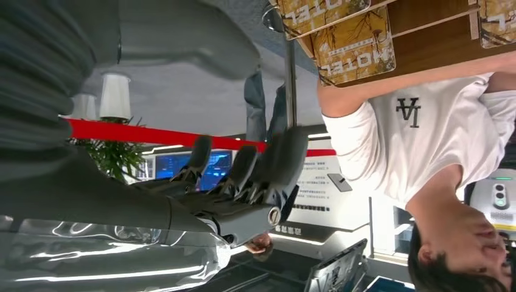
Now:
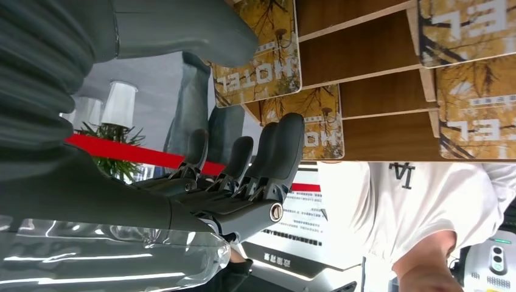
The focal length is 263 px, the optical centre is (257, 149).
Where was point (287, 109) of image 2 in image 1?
[339, 38]
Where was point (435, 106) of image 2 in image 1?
[475, 7]
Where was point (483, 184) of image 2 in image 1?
[484, 120]
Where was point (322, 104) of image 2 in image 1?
[372, 28]
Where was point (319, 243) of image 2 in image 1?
[327, 209]
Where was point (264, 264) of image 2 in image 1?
[277, 236]
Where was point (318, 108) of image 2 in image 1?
[369, 31]
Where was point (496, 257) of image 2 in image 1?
[498, 193]
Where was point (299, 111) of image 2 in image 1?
[350, 39]
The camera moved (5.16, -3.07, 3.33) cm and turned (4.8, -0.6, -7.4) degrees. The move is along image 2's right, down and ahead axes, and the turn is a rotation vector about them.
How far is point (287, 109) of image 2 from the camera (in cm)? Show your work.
Same point in image 1: (339, 38)
Lens distortion: small
With the camera's turn undone = (339, 38) rotated by (-4.8, 0.6, 7.4) degrees = (351, 74)
Disparity in x = 351 − 287 = 64 px
Pixels from centre = 351 − 257 = 94 px
Depth = (focal length × move right − pixels from centre × move ahead) / disparity = (263 × 5.16 − 94 × 3.33) / 64 = (1357.08 − 313.02) / 64 = 1044.06 / 64 = 16.3 cm
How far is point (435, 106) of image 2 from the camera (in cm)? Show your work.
Same point in image 1: (475, 7)
Lens distortion: small
With the camera's turn undone = (475, 7) rotated by (-4.8, 0.6, 7.4) degrees = (486, 61)
Disparity in x = 486 − 435 = 51 px
Pixels from centre = 486 − 257 = 229 px
Depth = (focal length × move right − pixels from centre × move ahead) / disparity = (263 × 5.16 − 229 × 3.33) / 51 = (1357.08 − 762.57) / 51 = 594.51 / 51 = 11.7 cm
